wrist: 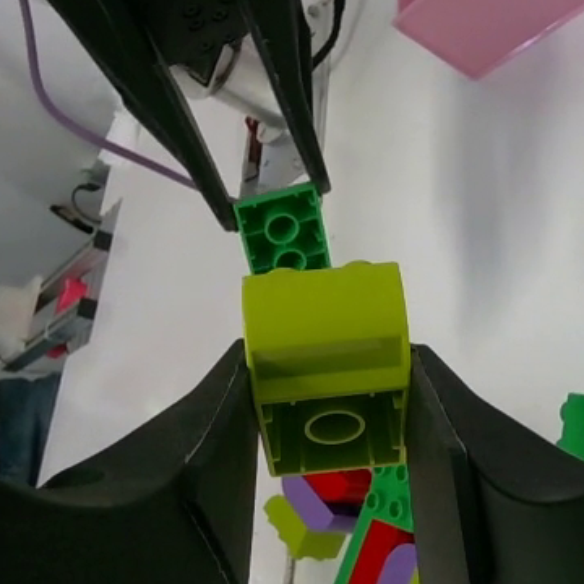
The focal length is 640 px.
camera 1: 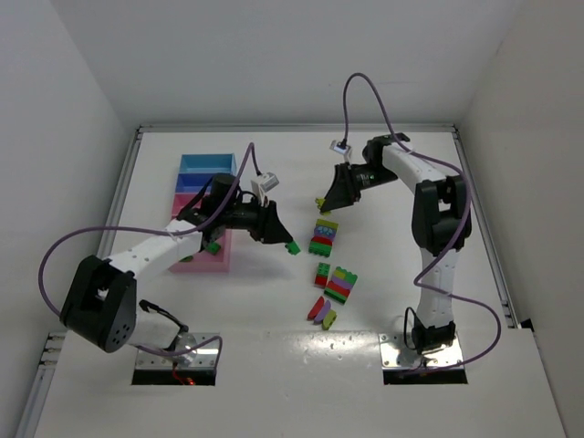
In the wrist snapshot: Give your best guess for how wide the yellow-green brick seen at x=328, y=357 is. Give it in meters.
0.031
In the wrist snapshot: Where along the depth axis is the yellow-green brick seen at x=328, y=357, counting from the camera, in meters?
0.122
